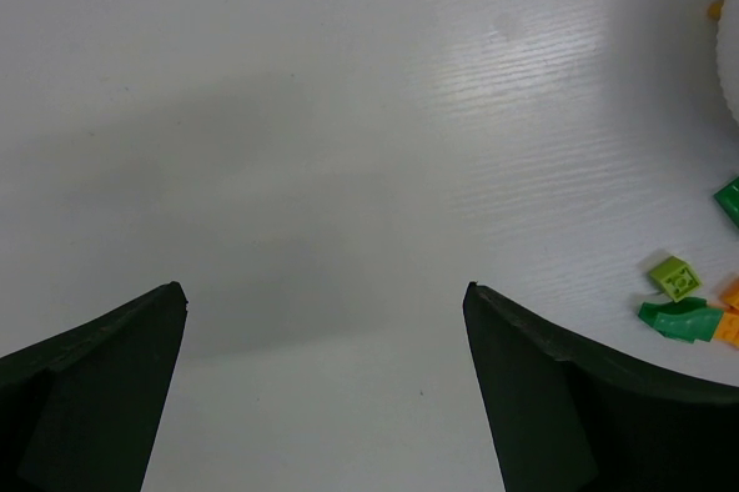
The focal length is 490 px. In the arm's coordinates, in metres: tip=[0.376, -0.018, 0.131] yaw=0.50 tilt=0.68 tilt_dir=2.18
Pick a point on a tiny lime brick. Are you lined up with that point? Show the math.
Tiny lime brick: pixel (673, 276)
Where the gripper would land if lowered straight down: (350, 224)
Gap right in the image ≈ 0.170 m
Gap up in the image ≈ -0.026 m
Image right, in the arm's axes = (cos(yaw), sin(yaw)) = (cos(0.50), sin(0.50)) = (0.878, 0.479)
Image up, in the arm's axes = (-sin(yaw), cos(yaw)) = (-0.479, 0.878)
Move = gap right × image right + gap up × image up = 0.170 × (0.878, 0.479) + (-0.026) × (-0.479, 0.878) = (0.162, 0.059) m
New position = tip + move = (0.376, -0.018) + (0.162, 0.059) = (0.538, 0.041) m
Length of the move = √(0.162² + 0.059²) = 0.172 m
Lined up (within 0.02 m)? 0.172 ≥ 0.02, so no
